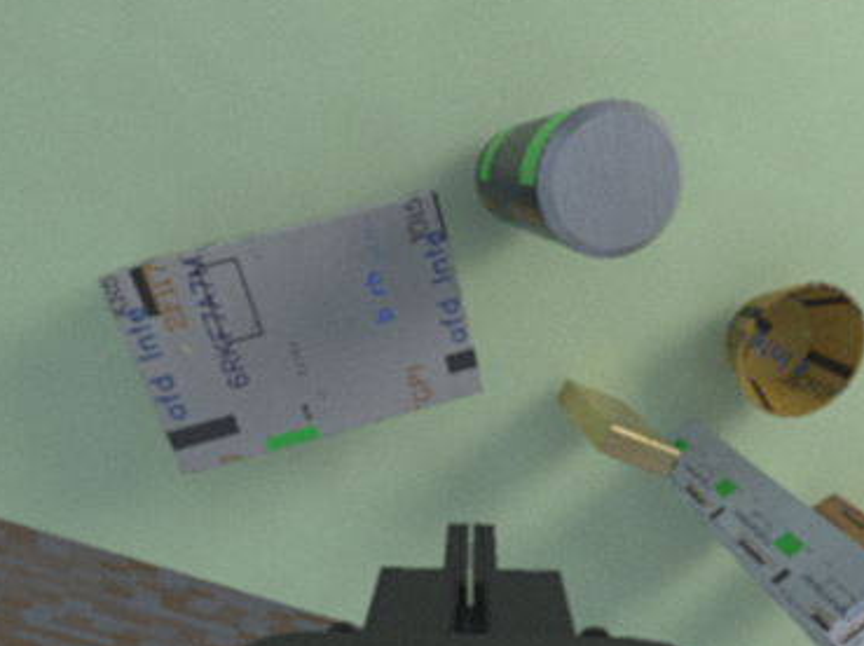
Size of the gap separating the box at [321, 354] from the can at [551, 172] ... 1.0in
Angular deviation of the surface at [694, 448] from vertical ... 0 degrees
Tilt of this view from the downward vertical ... 15 degrees
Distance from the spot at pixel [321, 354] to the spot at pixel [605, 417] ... 5.7in
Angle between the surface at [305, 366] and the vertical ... 90 degrees
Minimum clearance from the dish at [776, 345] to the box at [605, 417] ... 2.3in
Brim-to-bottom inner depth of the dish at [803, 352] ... 1.1in
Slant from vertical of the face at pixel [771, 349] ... 90 degrees
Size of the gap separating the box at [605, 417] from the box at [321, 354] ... 2.5in
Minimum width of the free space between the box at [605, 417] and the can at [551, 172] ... 3.7in
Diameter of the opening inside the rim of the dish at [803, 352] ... 3.0in
